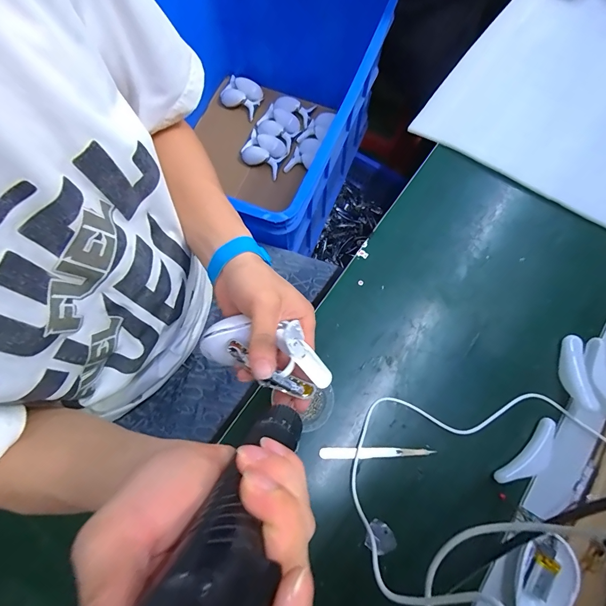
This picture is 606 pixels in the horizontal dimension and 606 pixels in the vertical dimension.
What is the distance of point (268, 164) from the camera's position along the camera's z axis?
3.077 ft

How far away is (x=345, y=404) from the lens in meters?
0.401

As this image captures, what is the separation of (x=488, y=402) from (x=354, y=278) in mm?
215

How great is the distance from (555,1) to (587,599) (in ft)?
2.780

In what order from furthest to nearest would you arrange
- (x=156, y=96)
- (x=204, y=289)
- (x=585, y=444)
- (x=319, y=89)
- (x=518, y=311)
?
(x=319, y=89) → (x=204, y=289) → (x=518, y=311) → (x=585, y=444) → (x=156, y=96)

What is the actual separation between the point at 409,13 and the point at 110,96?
2.916 ft

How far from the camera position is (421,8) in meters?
0.816

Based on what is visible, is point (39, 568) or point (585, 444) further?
point (39, 568)

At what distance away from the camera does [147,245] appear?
32.3 centimetres

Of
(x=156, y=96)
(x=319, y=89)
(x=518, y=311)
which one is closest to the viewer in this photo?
(x=156, y=96)

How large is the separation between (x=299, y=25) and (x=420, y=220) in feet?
2.219

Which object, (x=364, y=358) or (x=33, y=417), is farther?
(x=364, y=358)

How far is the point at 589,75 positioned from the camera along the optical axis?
563 mm

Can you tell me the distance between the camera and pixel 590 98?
551mm

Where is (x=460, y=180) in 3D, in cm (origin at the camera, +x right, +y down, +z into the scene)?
(22.1, -17.2, 48.8)

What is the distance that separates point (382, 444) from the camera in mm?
387

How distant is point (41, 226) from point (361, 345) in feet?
1.082

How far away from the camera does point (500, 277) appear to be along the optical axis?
1.483ft

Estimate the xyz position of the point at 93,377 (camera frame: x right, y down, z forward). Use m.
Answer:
(-0.201, 0.072, 0.333)

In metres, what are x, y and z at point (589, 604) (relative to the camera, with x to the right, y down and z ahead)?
(0.284, 0.299, 0.345)

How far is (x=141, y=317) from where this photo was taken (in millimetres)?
330

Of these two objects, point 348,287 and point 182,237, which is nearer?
point 182,237
